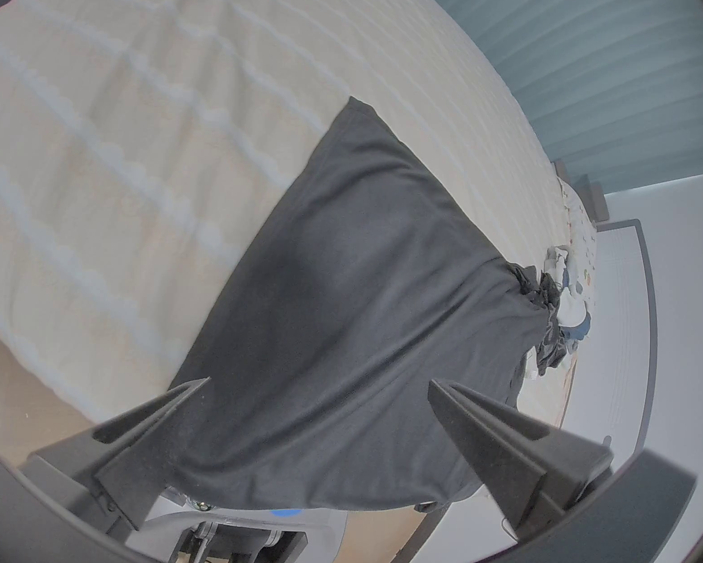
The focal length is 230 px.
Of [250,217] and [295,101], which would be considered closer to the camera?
[250,217]

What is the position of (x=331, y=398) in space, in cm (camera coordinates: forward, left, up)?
(18.6, 1.5, -9.9)

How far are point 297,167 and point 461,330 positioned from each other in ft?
0.908

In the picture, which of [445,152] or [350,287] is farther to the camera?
[445,152]

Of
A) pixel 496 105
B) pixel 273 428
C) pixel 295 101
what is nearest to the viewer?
pixel 273 428

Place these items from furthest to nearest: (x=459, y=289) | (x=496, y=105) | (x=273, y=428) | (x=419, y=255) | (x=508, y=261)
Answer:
1. (x=496, y=105)
2. (x=508, y=261)
3. (x=459, y=289)
4. (x=419, y=255)
5. (x=273, y=428)

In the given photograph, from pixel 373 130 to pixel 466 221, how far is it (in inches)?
7.25

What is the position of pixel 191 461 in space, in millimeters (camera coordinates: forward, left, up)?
(124, 115, -139)

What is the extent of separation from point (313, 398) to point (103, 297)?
0.171 m

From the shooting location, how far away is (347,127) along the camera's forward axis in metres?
0.208

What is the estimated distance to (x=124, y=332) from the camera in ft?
0.355

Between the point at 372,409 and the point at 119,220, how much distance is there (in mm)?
261

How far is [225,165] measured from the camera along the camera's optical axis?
0.149m

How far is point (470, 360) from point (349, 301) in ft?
0.746

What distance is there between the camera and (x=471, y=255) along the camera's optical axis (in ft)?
1.052

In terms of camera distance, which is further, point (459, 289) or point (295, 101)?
point (459, 289)

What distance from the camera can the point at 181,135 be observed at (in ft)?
0.424

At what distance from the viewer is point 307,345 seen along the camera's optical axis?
0.177 metres

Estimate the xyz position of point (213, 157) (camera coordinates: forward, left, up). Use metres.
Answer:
(0.143, 0.102, 0.094)

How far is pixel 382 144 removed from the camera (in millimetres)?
231

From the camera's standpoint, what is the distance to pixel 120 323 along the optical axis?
0.107m

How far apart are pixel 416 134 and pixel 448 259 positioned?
17.4 centimetres

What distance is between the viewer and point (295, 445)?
0.167 meters
